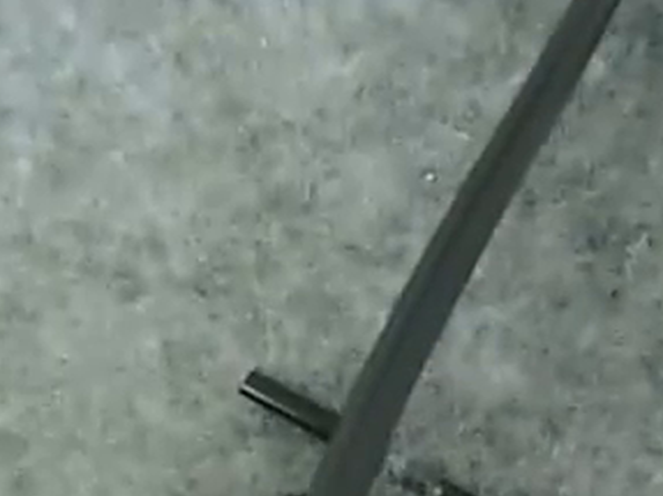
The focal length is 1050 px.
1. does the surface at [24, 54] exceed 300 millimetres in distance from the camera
No.
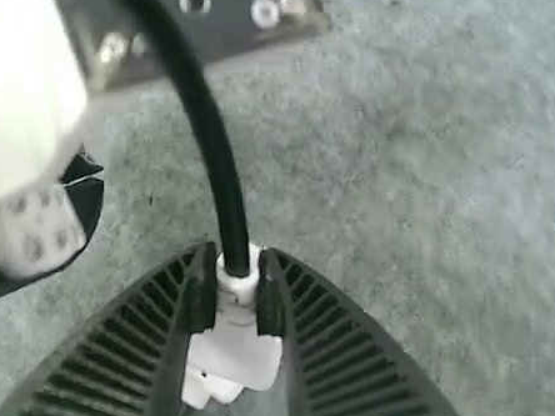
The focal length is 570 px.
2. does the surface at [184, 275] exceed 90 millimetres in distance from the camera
Yes.
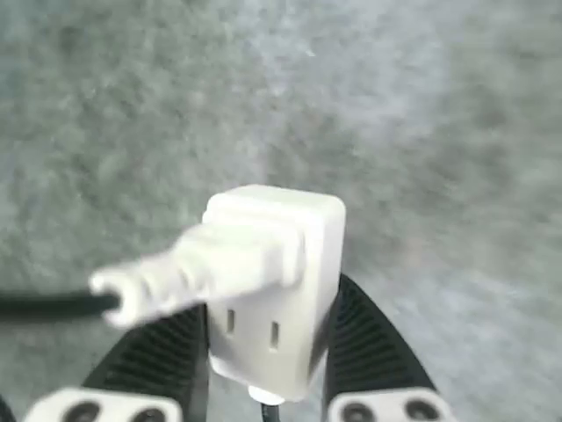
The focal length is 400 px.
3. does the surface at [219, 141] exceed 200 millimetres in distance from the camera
No.
